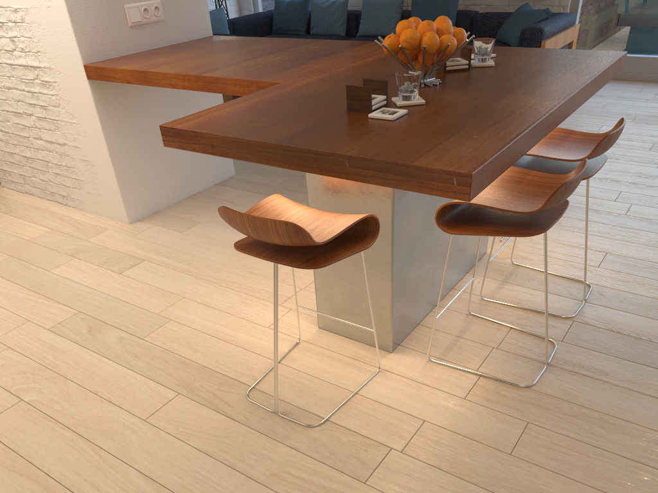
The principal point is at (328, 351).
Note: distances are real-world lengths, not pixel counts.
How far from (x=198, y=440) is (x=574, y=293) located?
181cm

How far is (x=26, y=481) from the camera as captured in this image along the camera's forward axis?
1871 millimetres

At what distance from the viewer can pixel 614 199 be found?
11.2ft

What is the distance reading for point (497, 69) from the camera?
2.30m

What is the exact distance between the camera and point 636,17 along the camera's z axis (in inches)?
218

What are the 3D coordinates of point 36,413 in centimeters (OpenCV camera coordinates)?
(-112, 24, 215)

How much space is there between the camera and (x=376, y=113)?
5.94 ft

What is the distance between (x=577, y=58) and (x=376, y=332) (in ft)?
4.79

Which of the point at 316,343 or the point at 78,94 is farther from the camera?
the point at 78,94

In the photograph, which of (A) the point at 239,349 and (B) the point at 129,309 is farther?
(B) the point at 129,309

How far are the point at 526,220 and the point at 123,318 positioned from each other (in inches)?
72.3

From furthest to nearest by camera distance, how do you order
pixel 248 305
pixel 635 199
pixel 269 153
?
1. pixel 635 199
2. pixel 248 305
3. pixel 269 153

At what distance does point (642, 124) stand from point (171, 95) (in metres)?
3.73

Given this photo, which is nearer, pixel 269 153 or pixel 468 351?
pixel 269 153

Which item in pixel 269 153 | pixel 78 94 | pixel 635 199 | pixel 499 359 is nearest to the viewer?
pixel 269 153

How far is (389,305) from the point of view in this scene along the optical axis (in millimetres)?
2185

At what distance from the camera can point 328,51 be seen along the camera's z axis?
288 cm

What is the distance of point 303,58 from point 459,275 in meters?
1.33

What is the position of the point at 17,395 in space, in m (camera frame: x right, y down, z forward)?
(-1.24, 0.18, 2.24)

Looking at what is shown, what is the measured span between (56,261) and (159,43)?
1441 mm

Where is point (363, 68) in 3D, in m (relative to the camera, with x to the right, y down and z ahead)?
(0.15, -1.25, 2.48)

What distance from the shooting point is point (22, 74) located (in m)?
3.36

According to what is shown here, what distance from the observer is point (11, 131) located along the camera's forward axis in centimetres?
377
